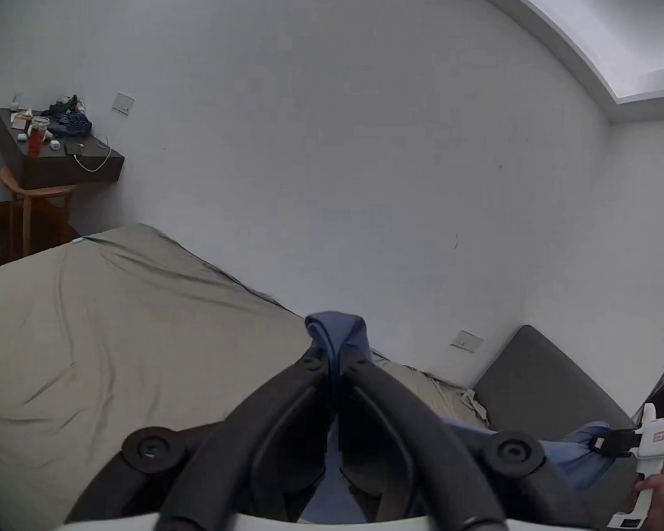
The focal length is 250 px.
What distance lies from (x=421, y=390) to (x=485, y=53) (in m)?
1.593

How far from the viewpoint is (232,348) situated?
763mm

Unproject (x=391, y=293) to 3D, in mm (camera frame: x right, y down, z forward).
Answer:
(262, 127, 1101)

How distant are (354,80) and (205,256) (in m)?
1.005

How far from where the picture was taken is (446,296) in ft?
3.601

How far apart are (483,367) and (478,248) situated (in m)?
0.730

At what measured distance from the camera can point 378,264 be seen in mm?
1062

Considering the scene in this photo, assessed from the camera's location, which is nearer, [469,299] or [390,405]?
[390,405]

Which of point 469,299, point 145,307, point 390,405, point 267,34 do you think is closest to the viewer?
point 390,405

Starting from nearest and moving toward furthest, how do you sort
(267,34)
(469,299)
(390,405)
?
(390,405), (267,34), (469,299)

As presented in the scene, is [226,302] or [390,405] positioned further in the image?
[226,302]

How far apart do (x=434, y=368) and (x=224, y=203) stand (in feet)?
4.312

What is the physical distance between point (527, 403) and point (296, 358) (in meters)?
1.061

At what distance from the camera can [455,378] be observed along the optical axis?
1.255 metres

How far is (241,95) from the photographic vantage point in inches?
33.88

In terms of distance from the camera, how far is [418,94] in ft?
2.732

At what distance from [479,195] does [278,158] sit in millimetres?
860

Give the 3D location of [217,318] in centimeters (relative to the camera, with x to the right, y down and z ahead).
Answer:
(-40.3, 19.6, 84.2)

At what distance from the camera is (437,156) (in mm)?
911

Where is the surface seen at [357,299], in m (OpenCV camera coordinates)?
(0.113, 0.151, 1.116)

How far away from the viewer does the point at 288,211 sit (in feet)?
3.308

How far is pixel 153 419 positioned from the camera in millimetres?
414

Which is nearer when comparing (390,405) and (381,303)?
(390,405)
